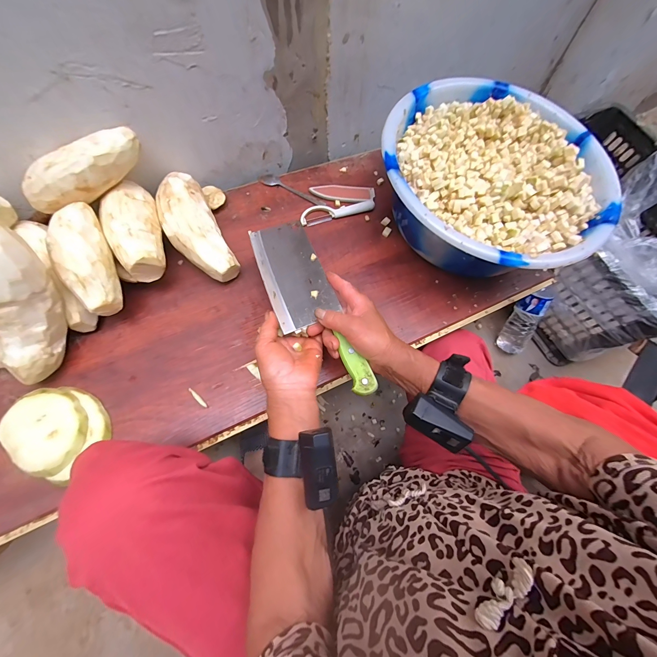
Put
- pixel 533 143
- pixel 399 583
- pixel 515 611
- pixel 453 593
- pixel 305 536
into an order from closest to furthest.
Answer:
pixel 515 611, pixel 453 593, pixel 399 583, pixel 305 536, pixel 533 143

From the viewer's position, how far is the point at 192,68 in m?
0.392

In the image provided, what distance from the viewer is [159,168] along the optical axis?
468mm

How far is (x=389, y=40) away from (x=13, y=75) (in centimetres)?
50.9

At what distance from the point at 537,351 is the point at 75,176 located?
969 millimetres

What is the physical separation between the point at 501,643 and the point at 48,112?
653 millimetres

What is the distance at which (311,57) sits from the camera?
0.449 meters

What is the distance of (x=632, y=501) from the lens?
0.736 ft

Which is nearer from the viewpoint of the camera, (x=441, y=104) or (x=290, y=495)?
(x=290, y=495)

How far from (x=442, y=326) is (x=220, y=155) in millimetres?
473

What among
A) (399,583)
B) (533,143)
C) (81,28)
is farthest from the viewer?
(533,143)

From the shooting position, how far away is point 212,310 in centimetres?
45.3

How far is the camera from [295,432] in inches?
12.55

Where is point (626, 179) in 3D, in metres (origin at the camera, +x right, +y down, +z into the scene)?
(0.684, -0.343, 0.679)

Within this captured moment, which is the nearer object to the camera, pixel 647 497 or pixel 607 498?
pixel 647 497

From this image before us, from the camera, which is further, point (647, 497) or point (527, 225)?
point (527, 225)

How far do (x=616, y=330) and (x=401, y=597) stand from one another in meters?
0.648

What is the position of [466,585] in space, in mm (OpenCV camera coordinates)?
(103, 192, 221)

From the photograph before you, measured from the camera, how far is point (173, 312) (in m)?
0.446

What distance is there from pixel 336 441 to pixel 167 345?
1.345 ft

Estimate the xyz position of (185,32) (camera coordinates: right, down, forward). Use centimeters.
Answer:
(-17.4, -36.1, 36.0)

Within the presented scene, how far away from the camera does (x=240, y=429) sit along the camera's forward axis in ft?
1.339

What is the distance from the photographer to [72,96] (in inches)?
14.12
